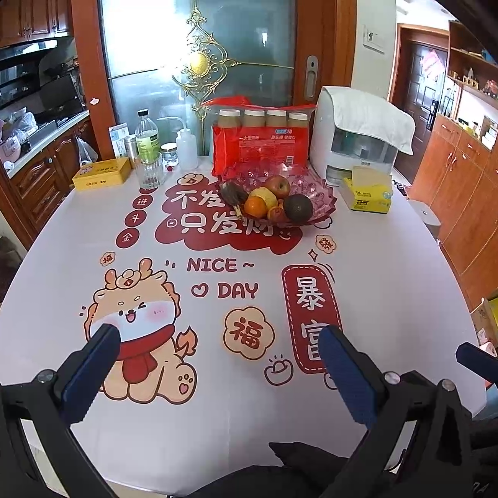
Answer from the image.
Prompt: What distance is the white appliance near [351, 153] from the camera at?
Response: 53.0 cm

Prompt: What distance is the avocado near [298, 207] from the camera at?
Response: 40.5 cm

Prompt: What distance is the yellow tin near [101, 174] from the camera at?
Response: 62.6 cm

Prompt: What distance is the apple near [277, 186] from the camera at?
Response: 52.4 cm

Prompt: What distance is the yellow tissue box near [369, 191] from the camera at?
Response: 51.8 cm

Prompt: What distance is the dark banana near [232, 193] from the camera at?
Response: 43.1 cm

